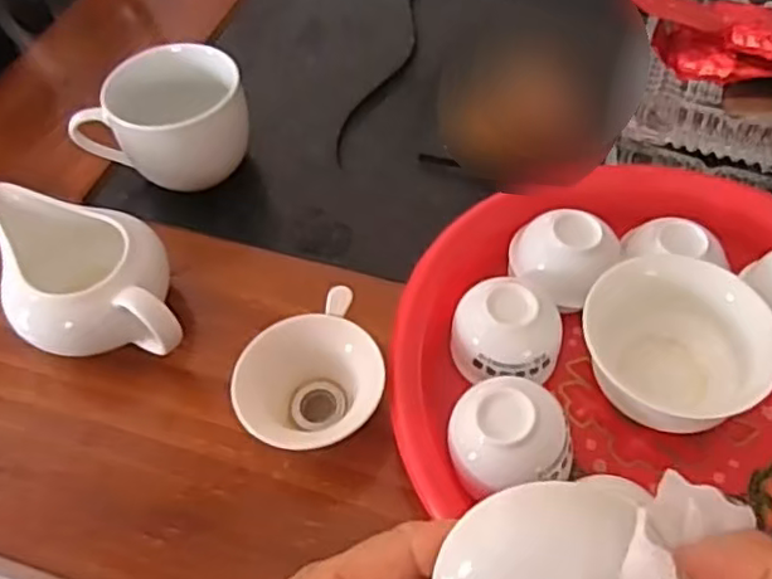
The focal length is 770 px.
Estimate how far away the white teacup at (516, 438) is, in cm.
34.1
